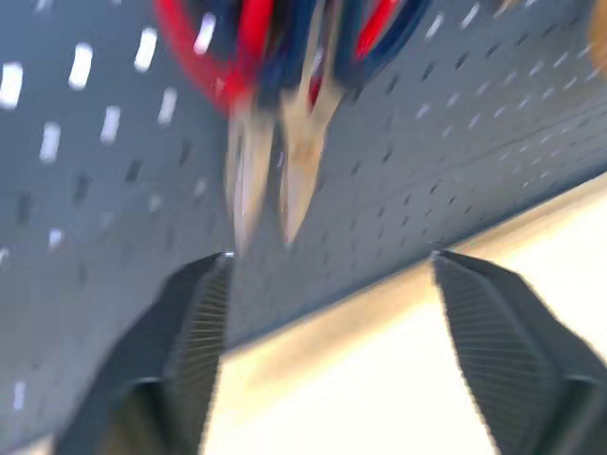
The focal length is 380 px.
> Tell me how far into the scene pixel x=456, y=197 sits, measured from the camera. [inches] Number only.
11.7
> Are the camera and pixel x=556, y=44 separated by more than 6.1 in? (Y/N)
Y
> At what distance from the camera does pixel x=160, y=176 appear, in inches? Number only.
6.8
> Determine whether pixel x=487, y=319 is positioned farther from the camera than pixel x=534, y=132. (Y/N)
N
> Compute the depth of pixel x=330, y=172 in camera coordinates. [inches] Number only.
8.5
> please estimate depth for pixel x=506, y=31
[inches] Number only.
7.9
